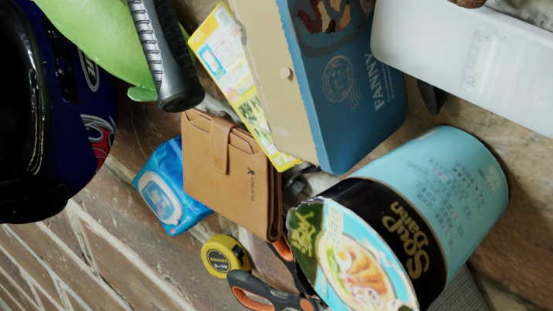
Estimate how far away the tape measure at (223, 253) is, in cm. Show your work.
Opposite edges: (200, 256), (249, 256)
Real size: about 5.8 cm
Apparent size = 249 - 200 = 49 px
Focal length: about 710 px
Distance = focal length * real size / apparent size = 710 * 5.8 / 49 = 84.0 cm
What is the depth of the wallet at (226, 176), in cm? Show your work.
Opposite edges: (183, 112), (279, 238)
Real size: about 15.3 cm
Apparent size = sqrt((279 - 183)^2 + (238 - 112)^2) = 158 px
Distance = focal length * real size / apparent size = 710 * 15.3 / 158 = 68.8 cm
